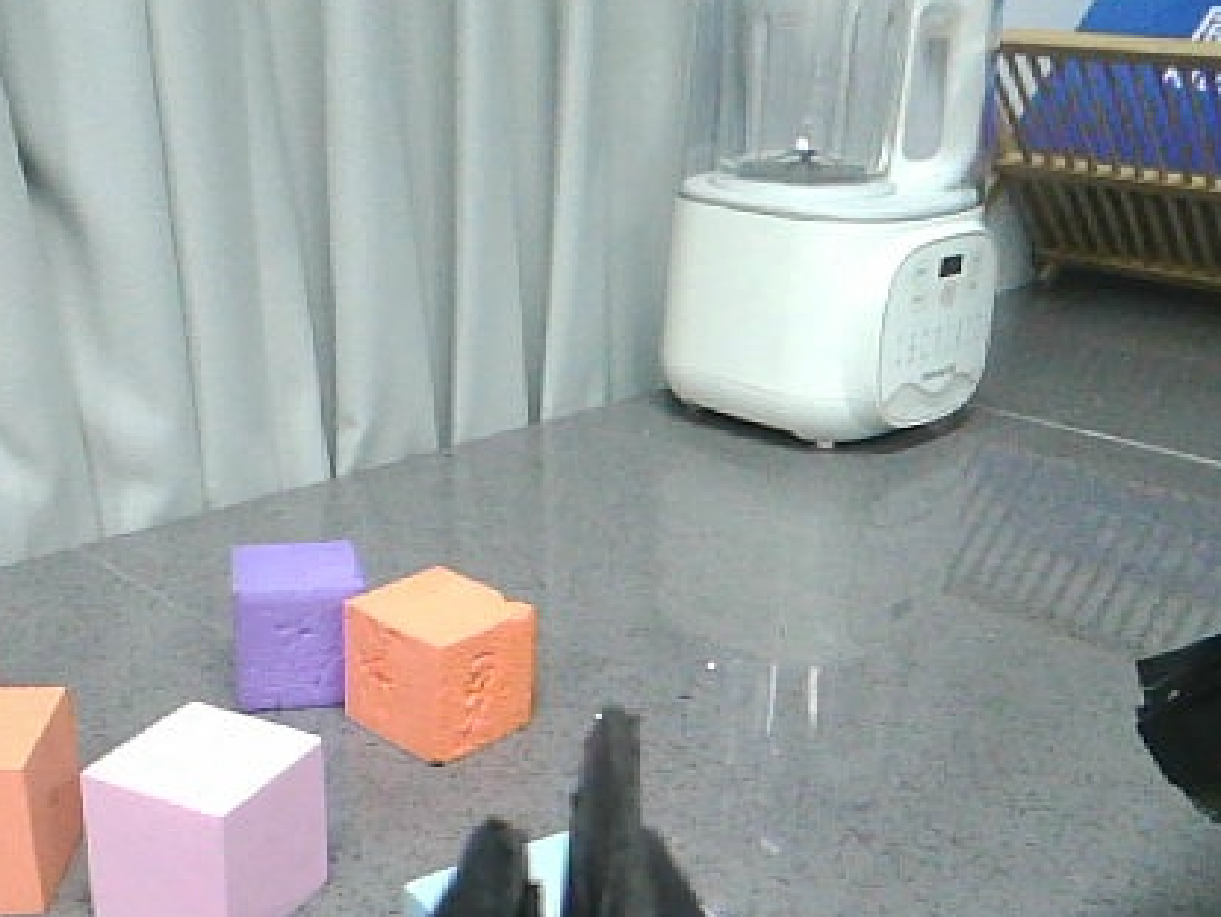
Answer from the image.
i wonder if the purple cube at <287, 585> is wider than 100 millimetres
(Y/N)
N
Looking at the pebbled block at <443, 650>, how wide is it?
About 81 millimetres, judging by the image.
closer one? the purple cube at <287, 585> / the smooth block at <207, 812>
Should be the smooth block.
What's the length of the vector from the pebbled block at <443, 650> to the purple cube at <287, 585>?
Close to 91 millimetres.
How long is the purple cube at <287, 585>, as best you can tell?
I'd put the purple cube at <287, 585> at 77 millimetres.
